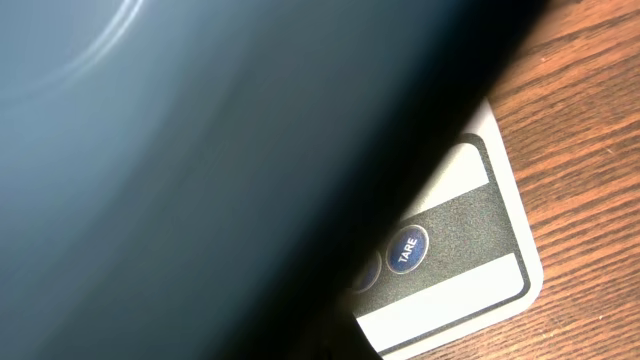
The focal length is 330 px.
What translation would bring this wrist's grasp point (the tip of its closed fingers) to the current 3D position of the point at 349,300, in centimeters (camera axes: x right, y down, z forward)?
(0.9, 0.2, 0.1)

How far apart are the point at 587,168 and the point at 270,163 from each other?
0.335ft

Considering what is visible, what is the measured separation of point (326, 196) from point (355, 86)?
0.109 feet

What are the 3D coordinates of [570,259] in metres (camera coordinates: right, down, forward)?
(0.086, 0.027, 0.110)

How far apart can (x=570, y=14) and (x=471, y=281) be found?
0.085 metres

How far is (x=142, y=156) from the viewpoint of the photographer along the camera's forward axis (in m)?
0.099

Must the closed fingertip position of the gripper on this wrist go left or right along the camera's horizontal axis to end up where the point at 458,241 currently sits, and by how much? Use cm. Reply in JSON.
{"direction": "right", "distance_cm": 4.0}

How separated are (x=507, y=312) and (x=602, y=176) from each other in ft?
0.179

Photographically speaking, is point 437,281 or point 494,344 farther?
point 494,344

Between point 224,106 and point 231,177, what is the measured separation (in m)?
0.021

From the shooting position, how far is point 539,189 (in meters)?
0.107

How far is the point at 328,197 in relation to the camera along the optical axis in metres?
0.098

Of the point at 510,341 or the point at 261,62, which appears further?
the point at 510,341

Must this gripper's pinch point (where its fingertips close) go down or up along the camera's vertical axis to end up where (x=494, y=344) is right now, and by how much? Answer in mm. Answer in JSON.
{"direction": "down", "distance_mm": 26}

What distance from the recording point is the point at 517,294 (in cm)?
9.8

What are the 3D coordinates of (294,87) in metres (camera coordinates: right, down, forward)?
(-0.008, -0.027, 0.094)

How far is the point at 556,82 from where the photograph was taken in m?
0.100

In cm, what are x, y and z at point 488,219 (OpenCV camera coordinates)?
(4.6, 1.1, 9.0)

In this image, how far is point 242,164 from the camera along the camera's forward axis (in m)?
0.098

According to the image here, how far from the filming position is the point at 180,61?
9.4 centimetres

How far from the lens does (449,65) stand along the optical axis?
0.313 feet

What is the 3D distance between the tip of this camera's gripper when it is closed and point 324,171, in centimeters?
3.7

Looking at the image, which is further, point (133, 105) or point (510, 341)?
point (510, 341)

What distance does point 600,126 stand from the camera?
0.102 m

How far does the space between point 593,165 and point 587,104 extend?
2.0cm
